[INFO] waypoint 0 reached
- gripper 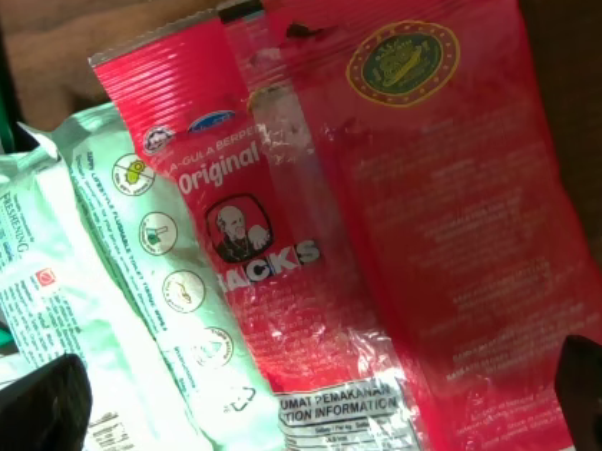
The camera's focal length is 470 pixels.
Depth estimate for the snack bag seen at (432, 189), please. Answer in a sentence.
I'd say 11.6 centimetres.

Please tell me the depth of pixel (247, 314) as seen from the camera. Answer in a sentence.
It's 12.5 centimetres away.

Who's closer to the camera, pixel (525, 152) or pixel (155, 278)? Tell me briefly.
Pixel (525, 152), by the look of it.

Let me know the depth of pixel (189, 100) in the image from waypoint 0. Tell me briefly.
12.4 centimetres.

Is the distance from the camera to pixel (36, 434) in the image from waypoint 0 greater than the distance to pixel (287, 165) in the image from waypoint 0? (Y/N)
N

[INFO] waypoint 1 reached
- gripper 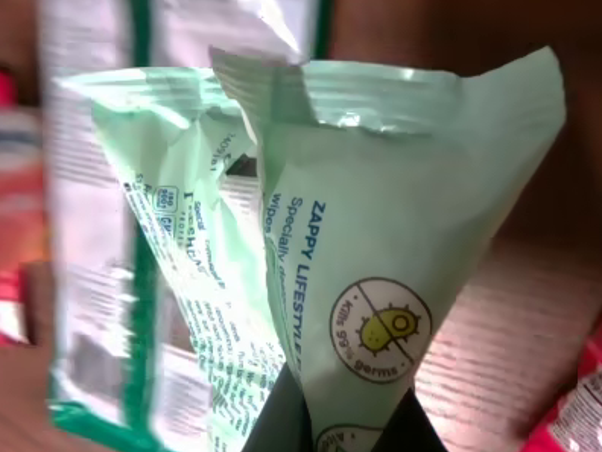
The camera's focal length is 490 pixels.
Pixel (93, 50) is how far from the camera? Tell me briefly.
Approximately 21.8 centimetres.

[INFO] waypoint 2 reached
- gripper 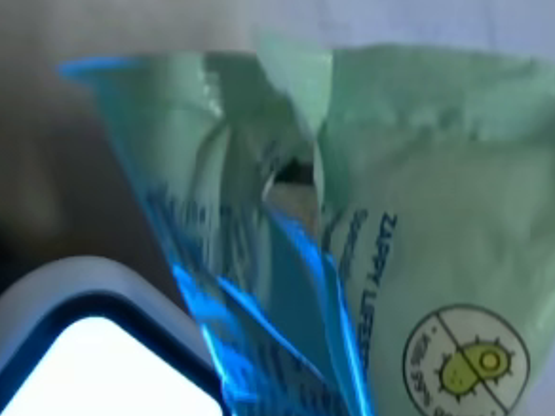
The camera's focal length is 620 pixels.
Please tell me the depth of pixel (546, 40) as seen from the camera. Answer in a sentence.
It's 14.5 centimetres away.

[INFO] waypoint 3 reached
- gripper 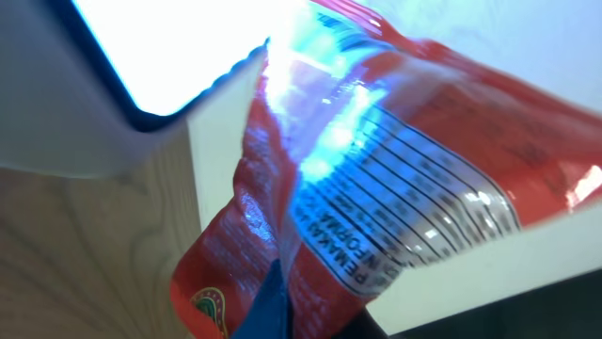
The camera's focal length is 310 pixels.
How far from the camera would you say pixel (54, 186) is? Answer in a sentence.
It's 16.1 centimetres away.

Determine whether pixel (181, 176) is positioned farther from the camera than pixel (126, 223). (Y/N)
Y

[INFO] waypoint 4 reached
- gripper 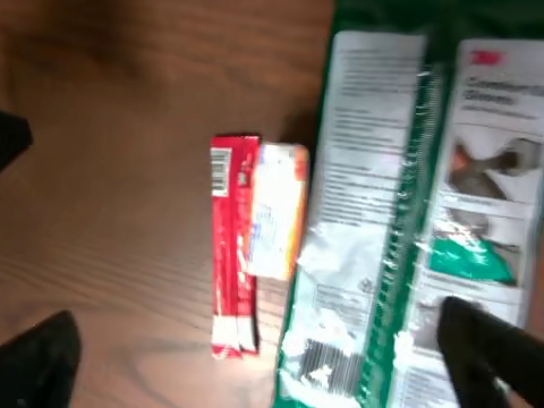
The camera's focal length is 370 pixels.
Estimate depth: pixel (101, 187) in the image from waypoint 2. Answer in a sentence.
Its depth is about 21.7 centimetres.

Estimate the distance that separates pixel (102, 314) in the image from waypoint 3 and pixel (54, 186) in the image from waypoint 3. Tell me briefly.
Just about 16.5 centimetres.

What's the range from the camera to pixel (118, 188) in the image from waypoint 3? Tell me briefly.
About 21.7 centimetres.

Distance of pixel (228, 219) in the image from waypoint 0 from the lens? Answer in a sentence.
That's 12.3 centimetres.

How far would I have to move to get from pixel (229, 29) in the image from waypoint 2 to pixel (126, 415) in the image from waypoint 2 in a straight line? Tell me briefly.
Roughly 10.0 centimetres.

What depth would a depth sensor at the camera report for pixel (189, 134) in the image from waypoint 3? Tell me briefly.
29.7 centimetres.

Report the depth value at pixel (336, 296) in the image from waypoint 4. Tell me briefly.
Looks like 23.7 centimetres.

